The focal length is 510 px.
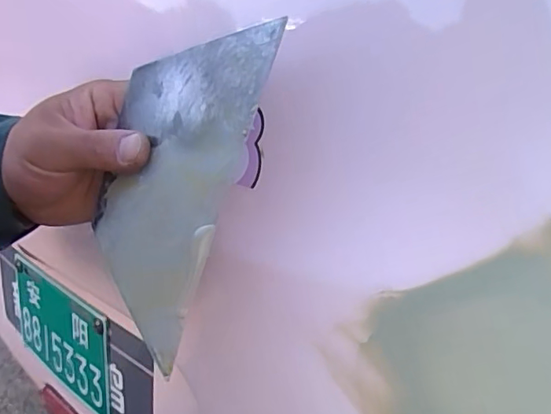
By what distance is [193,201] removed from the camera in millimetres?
257

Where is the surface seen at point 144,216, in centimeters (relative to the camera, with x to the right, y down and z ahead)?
(-7.2, 0.5, 28.3)

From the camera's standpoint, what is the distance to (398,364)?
10.06 inches

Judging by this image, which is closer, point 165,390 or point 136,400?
point 165,390

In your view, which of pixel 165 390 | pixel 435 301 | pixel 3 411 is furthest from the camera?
pixel 3 411

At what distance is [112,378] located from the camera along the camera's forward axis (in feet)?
1.518

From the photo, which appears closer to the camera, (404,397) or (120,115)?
(404,397)

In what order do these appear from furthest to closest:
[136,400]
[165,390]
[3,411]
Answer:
[3,411] > [136,400] > [165,390]

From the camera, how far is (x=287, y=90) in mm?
293

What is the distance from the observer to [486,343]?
0.775 ft

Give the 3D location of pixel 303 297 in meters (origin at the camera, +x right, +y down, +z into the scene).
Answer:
(0.015, 0.049, 0.277)

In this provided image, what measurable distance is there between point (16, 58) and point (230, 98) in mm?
1341

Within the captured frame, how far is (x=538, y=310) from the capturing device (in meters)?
0.226

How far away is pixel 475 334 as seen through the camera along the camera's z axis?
0.238 metres

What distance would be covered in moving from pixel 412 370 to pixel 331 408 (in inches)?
2.12

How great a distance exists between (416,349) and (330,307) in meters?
0.047

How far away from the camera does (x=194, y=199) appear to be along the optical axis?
0.257m

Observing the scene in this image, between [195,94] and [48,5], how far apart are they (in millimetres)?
1178

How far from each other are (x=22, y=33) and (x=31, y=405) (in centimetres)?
89.9

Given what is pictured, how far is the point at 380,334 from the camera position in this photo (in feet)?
0.844

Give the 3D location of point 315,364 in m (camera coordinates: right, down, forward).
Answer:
(0.022, 0.085, 0.279)

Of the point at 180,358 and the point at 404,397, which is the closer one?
the point at 404,397

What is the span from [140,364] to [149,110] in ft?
0.780
